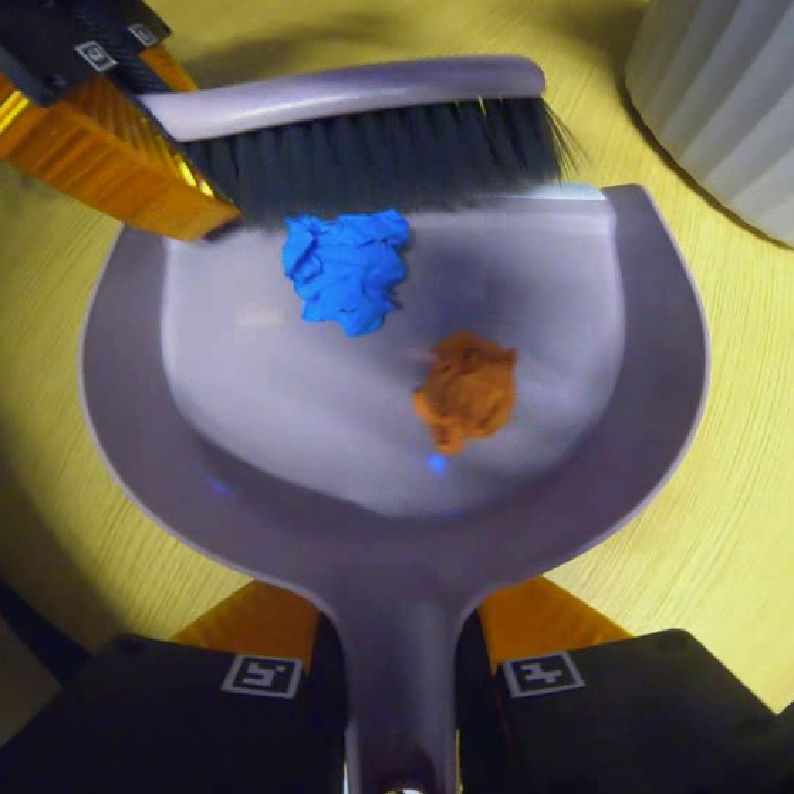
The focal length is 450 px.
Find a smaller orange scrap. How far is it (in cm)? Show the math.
Location: (465, 391)
Endpoints: (425, 381), (510, 415)
Span in the image = √((510 - 425)² + (415 - 381)²) = 92 px
Actual span ≈ 3.3 cm
Depth = focal length · actual span / span in the image = 450 · 3.3 / 92 = 16.1 cm
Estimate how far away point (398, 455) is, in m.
0.15
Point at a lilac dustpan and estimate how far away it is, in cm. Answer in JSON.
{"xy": [337, 536], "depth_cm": 13.2}
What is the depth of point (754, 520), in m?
0.15
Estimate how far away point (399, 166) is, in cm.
14.5
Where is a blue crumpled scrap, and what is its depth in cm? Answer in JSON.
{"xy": [347, 269], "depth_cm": 16.3}
